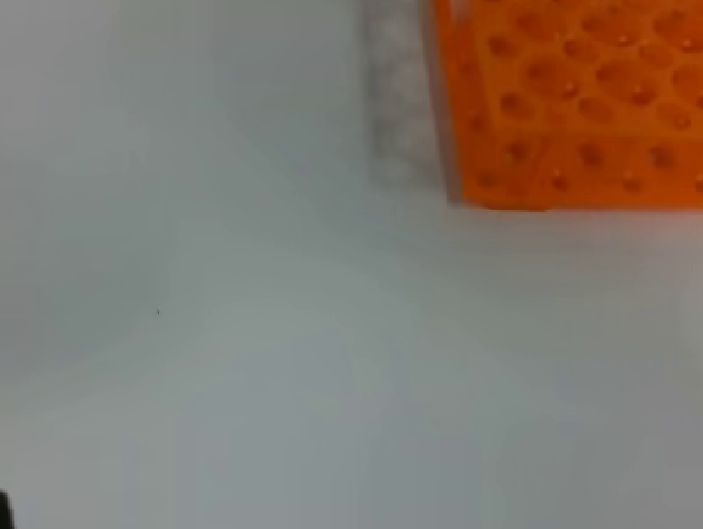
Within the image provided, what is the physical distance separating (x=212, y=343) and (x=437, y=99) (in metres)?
0.188

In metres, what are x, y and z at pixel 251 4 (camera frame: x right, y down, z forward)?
(-0.052, -0.136, 0.546)

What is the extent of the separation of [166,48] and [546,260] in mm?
214

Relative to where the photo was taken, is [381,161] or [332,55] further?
[332,55]

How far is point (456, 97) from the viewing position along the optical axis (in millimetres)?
516

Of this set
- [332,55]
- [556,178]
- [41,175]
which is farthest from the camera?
[332,55]

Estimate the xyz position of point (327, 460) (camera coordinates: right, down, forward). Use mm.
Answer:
(-9, 77, 402)

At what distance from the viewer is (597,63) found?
1.576ft

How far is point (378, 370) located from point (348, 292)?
40 mm

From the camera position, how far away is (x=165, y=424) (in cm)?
39.9

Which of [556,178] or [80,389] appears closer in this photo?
[80,389]

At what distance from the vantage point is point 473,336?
450mm

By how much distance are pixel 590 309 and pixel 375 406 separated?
0.117 meters

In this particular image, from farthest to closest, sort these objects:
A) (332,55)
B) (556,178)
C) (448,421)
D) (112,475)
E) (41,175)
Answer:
(332,55)
(556,178)
(41,175)
(448,421)
(112,475)

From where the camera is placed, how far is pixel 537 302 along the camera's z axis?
0.467 meters

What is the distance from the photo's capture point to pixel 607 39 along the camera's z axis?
1.710ft

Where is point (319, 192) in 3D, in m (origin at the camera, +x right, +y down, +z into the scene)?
(-0.015, -0.034, 0.482)

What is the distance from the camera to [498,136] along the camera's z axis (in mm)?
458

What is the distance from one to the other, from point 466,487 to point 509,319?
0.282 feet

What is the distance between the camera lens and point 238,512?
38.3 cm

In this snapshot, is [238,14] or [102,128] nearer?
[102,128]

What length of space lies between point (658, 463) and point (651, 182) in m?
0.146

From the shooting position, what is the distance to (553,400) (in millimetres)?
438
